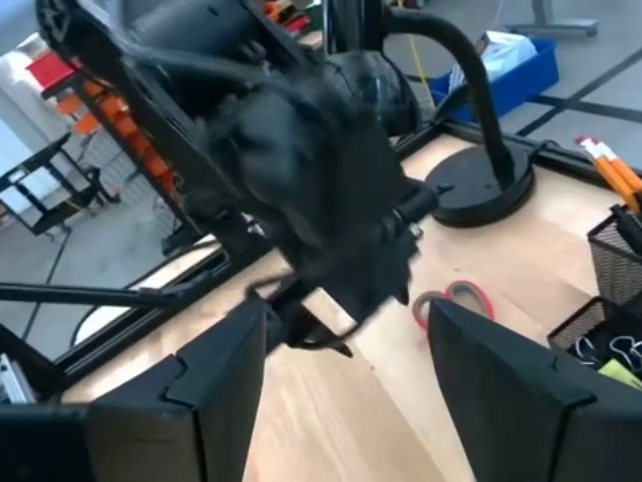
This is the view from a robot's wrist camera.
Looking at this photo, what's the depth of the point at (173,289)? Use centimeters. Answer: 66.1
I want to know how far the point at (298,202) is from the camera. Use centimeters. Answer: 19.5
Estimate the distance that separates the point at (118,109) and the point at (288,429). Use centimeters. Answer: 232.6
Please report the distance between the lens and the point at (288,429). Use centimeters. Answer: 41.0
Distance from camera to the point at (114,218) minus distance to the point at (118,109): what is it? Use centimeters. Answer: 173.6
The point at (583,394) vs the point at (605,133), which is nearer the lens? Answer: point at (583,394)
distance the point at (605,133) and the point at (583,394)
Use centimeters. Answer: 213.5
